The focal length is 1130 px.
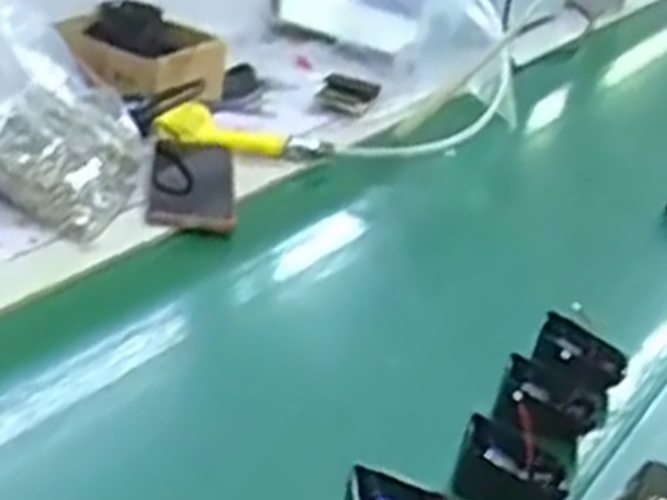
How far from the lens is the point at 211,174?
1.149 metres

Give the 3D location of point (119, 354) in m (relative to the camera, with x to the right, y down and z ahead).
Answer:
(-0.148, 0.073, 0.775)

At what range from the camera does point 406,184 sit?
1.185 m

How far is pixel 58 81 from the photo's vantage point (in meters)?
0.978

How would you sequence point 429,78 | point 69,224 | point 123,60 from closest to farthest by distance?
1. point 69,224
2. point 123,60
3. point 429,78

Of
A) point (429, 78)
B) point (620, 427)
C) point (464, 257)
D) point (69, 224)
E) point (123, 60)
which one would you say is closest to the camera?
point (620, 427)

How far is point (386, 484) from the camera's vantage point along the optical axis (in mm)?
660

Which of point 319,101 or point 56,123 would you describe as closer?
point 56,123

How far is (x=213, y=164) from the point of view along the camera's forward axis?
3.775ft

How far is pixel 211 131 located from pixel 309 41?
409mm

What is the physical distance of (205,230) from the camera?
0.984 metres

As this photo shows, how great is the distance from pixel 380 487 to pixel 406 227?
565 millimetres

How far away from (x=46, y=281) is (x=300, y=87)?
53.3 cm

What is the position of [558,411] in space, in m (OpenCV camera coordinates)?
(0.150, 0.108, 0.776)

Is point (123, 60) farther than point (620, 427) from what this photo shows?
Yes

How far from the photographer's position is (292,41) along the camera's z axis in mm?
1496

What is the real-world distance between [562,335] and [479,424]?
0.522 ft

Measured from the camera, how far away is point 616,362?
869 mm

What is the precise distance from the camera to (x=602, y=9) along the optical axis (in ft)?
6.492

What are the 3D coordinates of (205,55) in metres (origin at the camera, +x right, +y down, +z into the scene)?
(-0.134, -0.204, 1.181)

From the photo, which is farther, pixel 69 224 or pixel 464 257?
pixel 464 257

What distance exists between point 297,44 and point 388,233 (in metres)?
0.402

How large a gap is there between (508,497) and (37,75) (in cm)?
54.4
